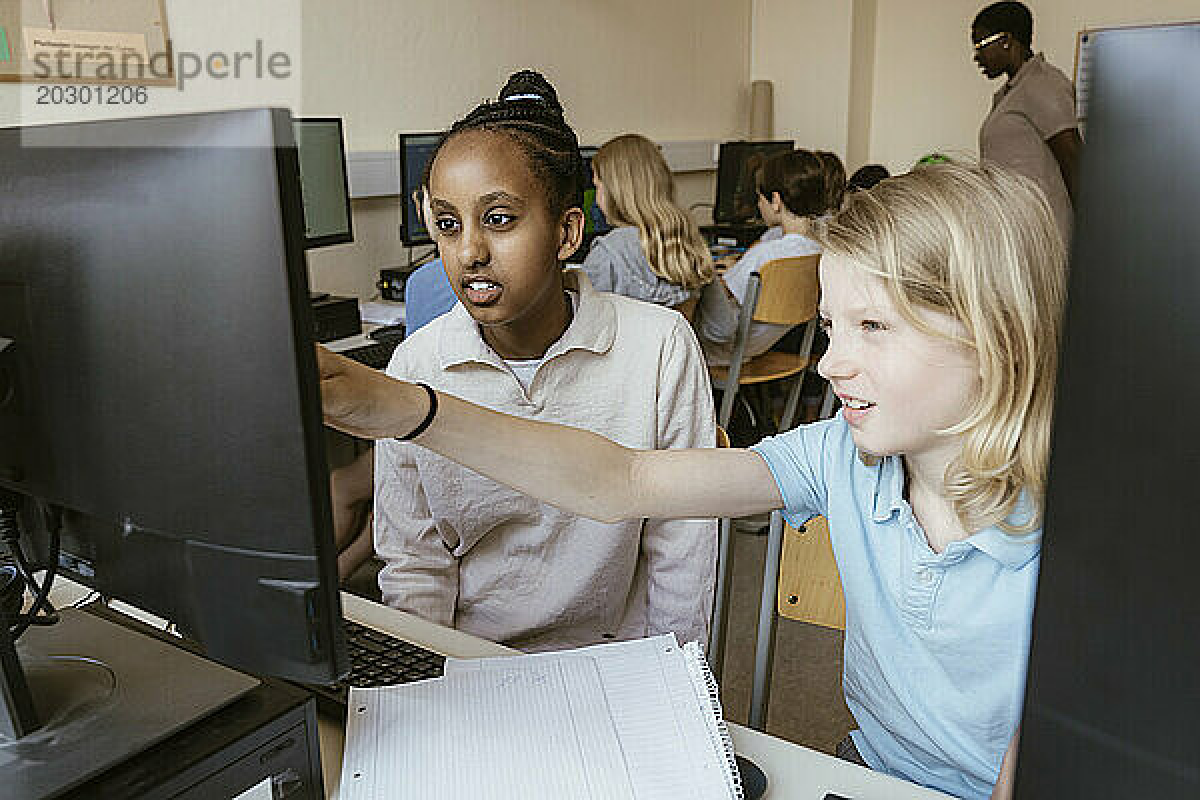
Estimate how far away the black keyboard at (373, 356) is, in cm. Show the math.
Opposite edges: (338, 351), (398, 346)
Physical size ≈ 13.5 cm
Size in the image = √((398 − 338)² + (351 − 346)²) = 60 px
Focal length ≈ 1020 px
Distance = focal length × physical size ÷ size in the image = 1020 × 13.5 ÷ 60 = 229.5 cm
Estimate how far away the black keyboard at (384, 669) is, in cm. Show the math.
Opposite edges: (344, 628), (444, 667)
Physical size ≈ 9.4 cm
Size in the image = √((444 − 344)² + (667 − 628)²) = 107 px
Distance = focal length × physical size ÷ size in the image = 1020 × 9.4 ÷ 107 = 89.6 cm
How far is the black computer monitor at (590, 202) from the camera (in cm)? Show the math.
Opposite edges: (590, 145), (598, 236)
Physical size ≈ 31.0 cm
Size in the image = √((598 − 590)² + (236 − 145)²) = 91 px
Distance = focal length × physical size ÷ size in the image = 1020 × 31.0 ÷ 91 = 347.5 cm
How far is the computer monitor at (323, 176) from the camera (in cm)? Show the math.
Opposite edges: (317, 117), (331, 246)
Physical size ≈ 32.7 cm
Size in the image = √((331 − 317)² + (246 − 117)²) = 130 px
Distance = focal length × physical size ÷ size in the image = 1020 × 32.7 ÷ 130 = 256.6 cm
